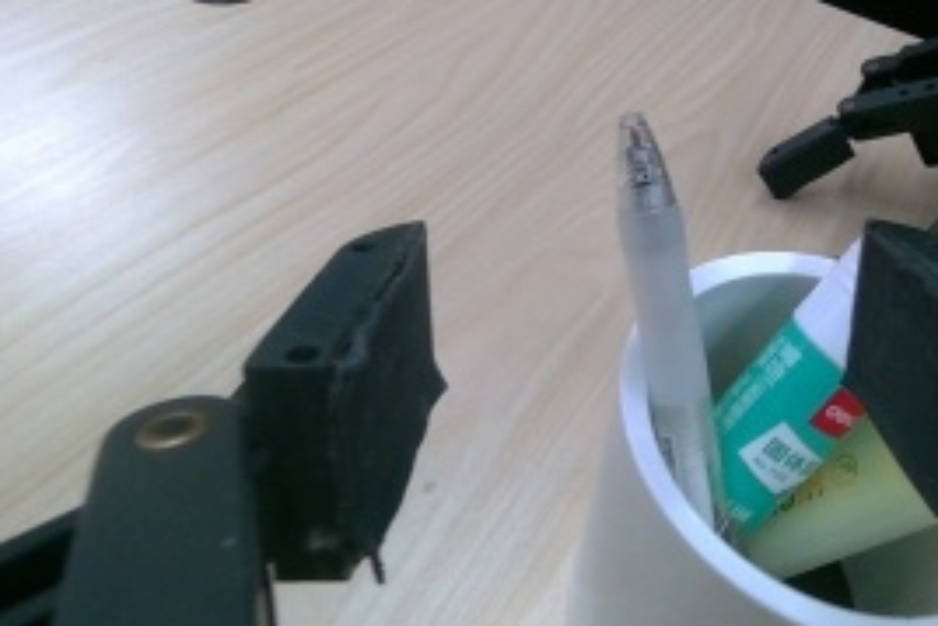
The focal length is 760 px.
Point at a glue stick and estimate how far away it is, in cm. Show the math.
Location: (789, 410)
Edge pixels: (757, 355), (844, 430)
Size in the image = √((844 - 757)² + (430 - 355)²) = 115 px
Real size ≈ 2.3 cm
Distance from the camera = focal length · real size / size in the image = 760 · 2.3 / 115 = 15.2 cm
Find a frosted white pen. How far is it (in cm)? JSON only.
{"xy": [687, 449], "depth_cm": 14.5}
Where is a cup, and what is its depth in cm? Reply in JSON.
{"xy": [666, 585], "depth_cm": 13.5}
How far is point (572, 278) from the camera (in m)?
0.292
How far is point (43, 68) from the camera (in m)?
0.340
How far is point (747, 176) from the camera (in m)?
0.354
